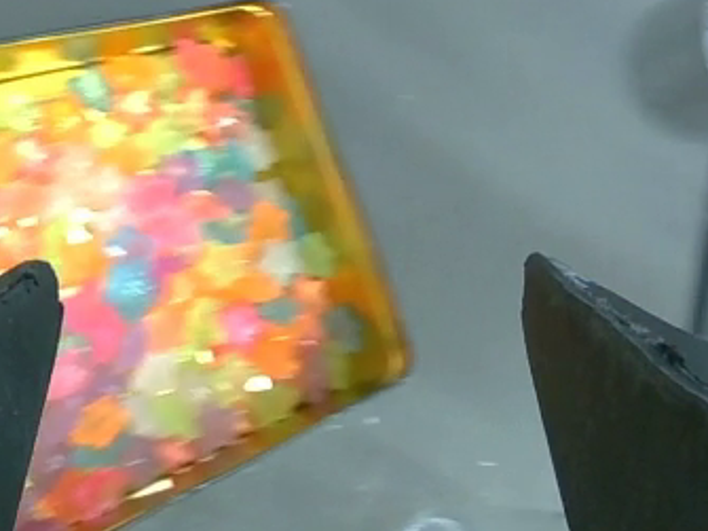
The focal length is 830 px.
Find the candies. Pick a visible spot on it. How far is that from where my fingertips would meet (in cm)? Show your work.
Where the fingertips would meet: at (286, 279), depth ≈ 14.9 cm
Candies: at (123, 257), depth ≈ 32.7 cm
Forward = object depth − fingertip depth = 32.7 − 14.9 = 17.8 cm
Right of the fingertips ≈ -6.3 cm
Down from the fingertips ≈ 1.4 cm
Distance = √(forward² + right² + down²) = √(17.8² + (-6.3)² + 1.4²) = 18.9 cm
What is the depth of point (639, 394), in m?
0.096
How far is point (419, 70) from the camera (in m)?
0.456
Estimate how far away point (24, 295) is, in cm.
12.9
